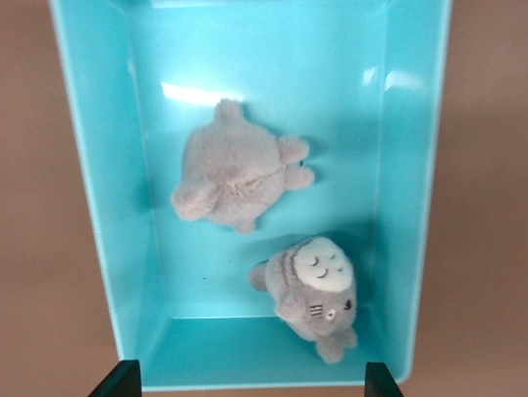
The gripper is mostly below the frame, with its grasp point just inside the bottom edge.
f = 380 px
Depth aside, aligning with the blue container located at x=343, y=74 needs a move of 68 mm right and 192 mm up.
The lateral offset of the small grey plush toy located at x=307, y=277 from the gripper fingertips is 36 mm right.
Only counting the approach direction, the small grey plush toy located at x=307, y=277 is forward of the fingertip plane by 164 mm.
